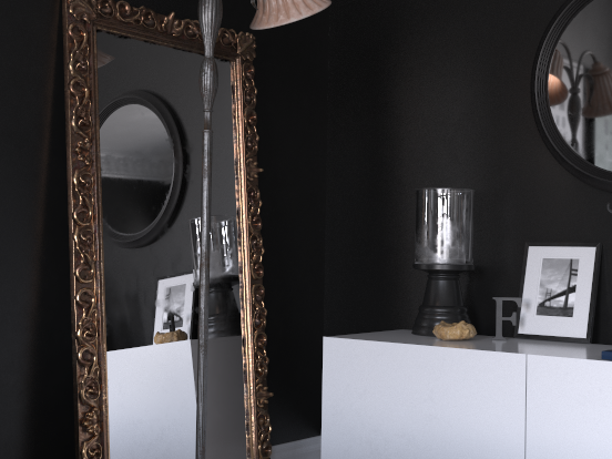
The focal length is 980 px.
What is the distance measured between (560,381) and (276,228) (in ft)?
5.59

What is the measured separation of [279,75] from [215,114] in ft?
1.74

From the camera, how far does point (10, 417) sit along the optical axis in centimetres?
354

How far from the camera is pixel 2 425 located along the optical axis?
351cm

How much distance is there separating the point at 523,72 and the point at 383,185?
0.88 m

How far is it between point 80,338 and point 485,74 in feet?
6.75

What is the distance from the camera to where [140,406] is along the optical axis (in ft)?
12.4

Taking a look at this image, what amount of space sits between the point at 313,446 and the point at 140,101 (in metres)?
1.90

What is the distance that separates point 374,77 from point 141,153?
1.34m

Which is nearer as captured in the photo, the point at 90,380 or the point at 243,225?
the point at 90,380

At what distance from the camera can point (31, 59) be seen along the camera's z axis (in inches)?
142

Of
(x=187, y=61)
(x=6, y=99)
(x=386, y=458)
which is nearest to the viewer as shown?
(x=6, y=99)

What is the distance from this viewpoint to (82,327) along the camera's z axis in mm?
3580

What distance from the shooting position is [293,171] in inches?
184

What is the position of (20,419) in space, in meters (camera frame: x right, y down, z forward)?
(-1.01, 0.68, 3.57)

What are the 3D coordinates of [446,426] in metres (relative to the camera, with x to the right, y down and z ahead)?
(0.52, 0.73, 3.62)

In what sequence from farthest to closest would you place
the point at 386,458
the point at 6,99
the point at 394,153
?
the point at 394,153 → the point at 386,458 → the point at 6,99

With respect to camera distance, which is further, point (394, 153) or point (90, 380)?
point (394, 153)

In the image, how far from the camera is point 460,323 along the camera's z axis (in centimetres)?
387

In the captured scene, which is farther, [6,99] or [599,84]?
[599,84]

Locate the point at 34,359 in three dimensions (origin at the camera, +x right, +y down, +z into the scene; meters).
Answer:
(-0.97, 0.47, 3.61)

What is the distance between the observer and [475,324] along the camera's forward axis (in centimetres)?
430

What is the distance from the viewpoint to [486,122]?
14.1 feet
